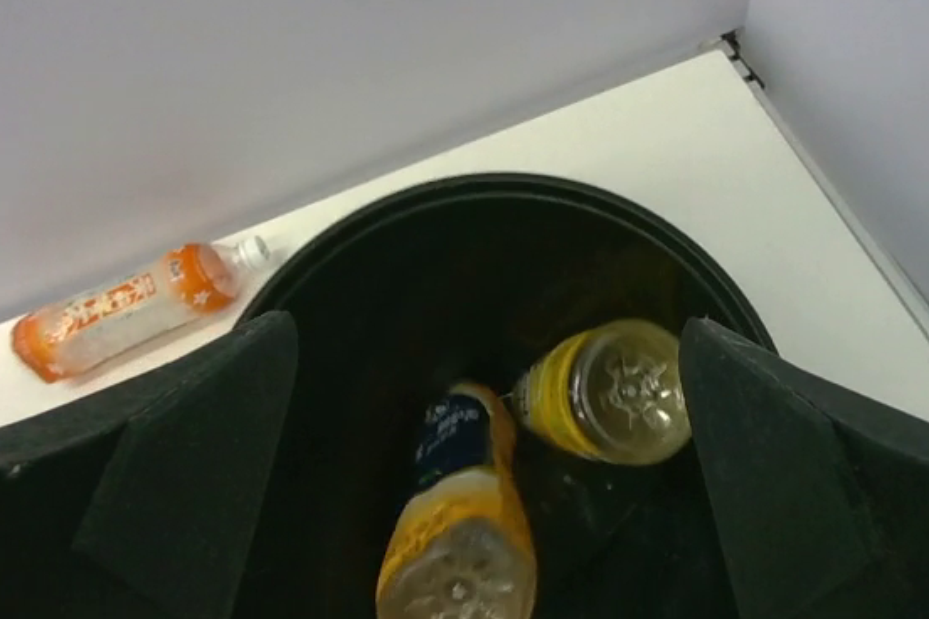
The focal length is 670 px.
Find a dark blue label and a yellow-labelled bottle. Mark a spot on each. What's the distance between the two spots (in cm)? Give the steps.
Dark blue label: at (453, 443), depth ≈ 35.4 cm
Yellow-labelled bottle: at (613, 387), depth ≈ 30.8 cm
Difference in the image plane ≈ 8.7 cm
Depth difference = 35.4 − 30.8 = 4.6 cm
Straight-line distance = √(difference in the image plane² + depth difference²) = √(8.7² + 4.6²) = 9.8 cm
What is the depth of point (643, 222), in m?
0.28
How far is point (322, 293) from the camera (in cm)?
31.1
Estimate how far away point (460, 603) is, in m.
0.27
